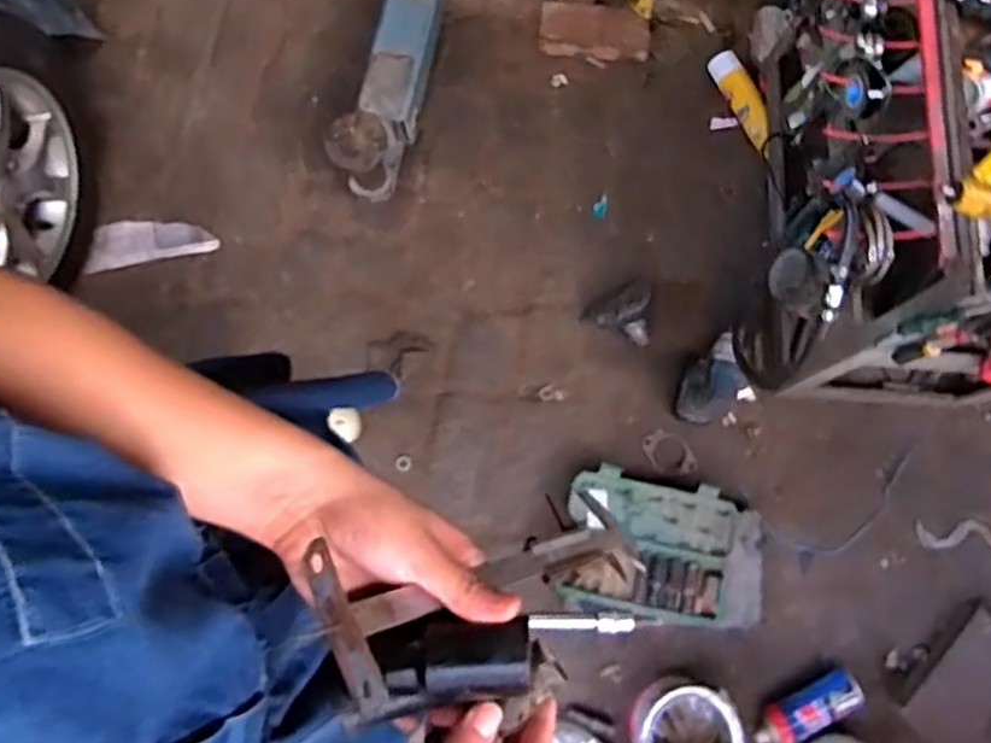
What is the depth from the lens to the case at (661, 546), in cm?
134.1
